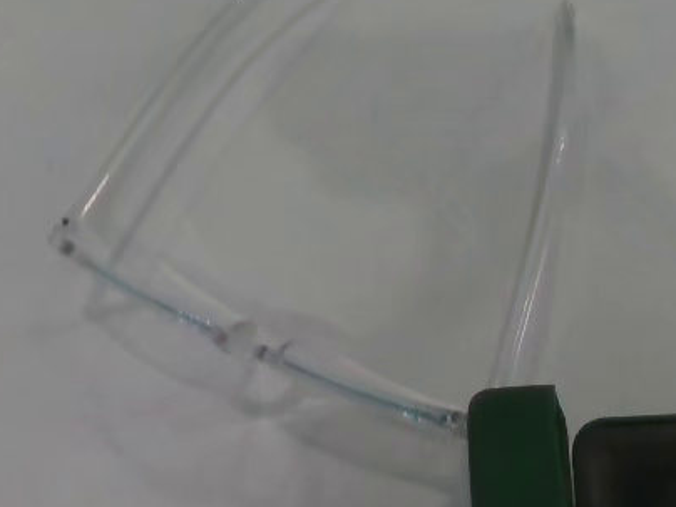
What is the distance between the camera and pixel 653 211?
12.77 inches

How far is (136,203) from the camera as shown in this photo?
1.265 feet

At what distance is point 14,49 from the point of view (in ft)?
1.410

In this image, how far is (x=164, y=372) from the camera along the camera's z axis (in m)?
0.359

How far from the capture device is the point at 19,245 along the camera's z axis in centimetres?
39.6

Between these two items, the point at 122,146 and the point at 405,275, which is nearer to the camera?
the point at 405,275

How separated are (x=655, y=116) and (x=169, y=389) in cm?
18.6

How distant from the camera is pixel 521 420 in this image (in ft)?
0.871

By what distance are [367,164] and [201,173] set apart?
65 mm

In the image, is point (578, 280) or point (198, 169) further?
point (198, 169)

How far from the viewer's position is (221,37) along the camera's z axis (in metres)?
0.397

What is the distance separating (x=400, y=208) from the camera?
13.80 inches

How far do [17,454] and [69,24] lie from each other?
180 mm

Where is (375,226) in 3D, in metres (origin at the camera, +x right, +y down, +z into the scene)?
(0.013, -0.009, 0.351)

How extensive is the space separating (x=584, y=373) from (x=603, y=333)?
0.014 meters

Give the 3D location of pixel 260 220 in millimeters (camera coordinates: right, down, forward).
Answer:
(-28, -12, 366)

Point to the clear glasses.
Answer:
(302, 251)
